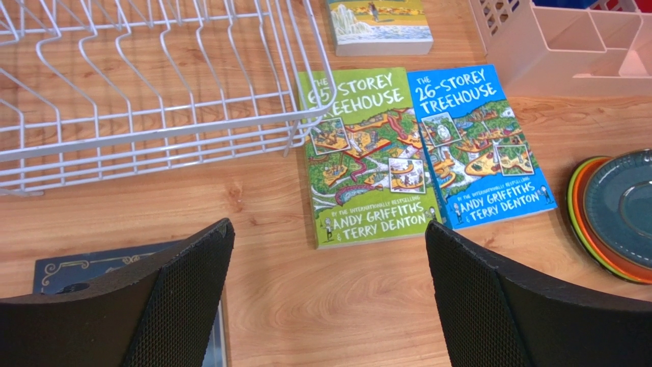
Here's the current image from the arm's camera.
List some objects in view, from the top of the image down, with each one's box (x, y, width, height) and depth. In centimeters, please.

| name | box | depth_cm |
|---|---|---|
| white wire dish rack | [0, 0, 336, 195] | 34.7 |
| pink plastic basket | [469, 0, 183, 96] | 38.8 |
| yellow book | [327, 0, 106, 56] | 41.4 |
| blue book | [408, 65, 149, 164] | 37.7 |
| green book | [299, 68, 142, 180] | 34.3 |
| dark teal plate | [584, 150, 68, 119] | 37.5 |
| orange plate | [573, 158, 79, 126] | 35.9 |
| blue book | [33, 242, 194, 125] | 27.1 |

